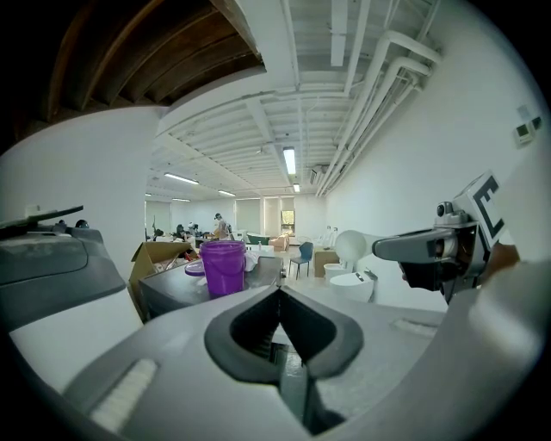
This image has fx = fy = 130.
In camera coordinates, the bucket near (x=222, y=266) has a depth of 1.2ft.
Looking through the camera, pixel (x=298, y=217) is about 15.6ft away.
Of pixel (x=346, y=281) and pixel (x=352, y=268), the camera is farther from pixel (x=352, y=268).
The distance between the lens and pixel (x=263, y=102) is 4.3ft.
